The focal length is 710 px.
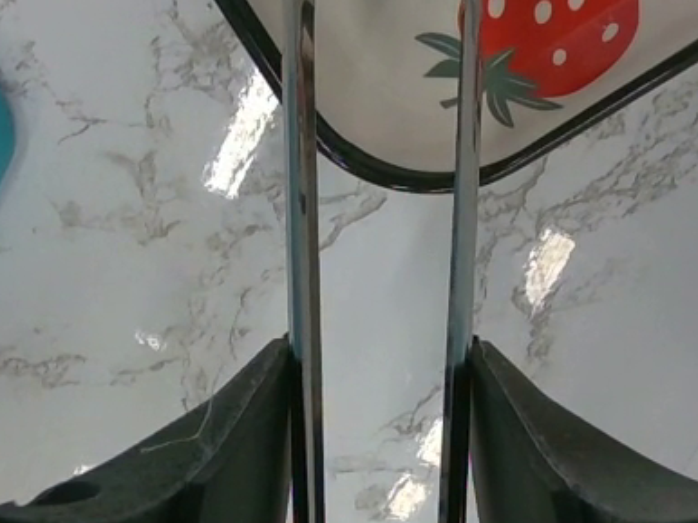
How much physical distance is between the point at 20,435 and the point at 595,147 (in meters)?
0.209

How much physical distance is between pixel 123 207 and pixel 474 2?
12.0cm

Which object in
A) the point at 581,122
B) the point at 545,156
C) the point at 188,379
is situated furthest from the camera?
the point at 188,379

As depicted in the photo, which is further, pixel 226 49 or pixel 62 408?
pixel 62 408

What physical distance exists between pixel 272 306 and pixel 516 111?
9.4 centimetres

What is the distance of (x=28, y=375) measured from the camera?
9.45 inches

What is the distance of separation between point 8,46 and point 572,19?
0.164m

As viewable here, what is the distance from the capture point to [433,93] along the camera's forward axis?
196mm

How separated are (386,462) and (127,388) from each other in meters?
0.088

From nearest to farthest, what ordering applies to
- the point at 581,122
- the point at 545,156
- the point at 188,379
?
the point at 581,122 → the point at 545,156 → the point at 188,379

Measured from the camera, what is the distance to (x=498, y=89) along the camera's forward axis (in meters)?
0.192

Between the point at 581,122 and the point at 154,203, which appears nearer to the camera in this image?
the point at 581,122

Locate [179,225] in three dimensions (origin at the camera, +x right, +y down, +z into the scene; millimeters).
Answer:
(-52, -11, 220)

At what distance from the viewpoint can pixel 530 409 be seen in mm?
101

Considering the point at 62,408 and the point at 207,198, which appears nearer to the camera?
the point at 207,198

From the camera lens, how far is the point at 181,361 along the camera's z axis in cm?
23.1

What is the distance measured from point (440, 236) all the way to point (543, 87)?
5.2 centimetres

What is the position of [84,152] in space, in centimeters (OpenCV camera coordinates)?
(-8.0, -3.3, 21.9)

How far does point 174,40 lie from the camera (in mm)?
207

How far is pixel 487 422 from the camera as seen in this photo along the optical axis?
0.113 meters

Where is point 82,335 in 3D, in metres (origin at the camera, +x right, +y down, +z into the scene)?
(-0.086, 0.024, 0.234)

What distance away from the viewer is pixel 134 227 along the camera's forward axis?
222mm

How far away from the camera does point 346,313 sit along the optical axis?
0.720 feet
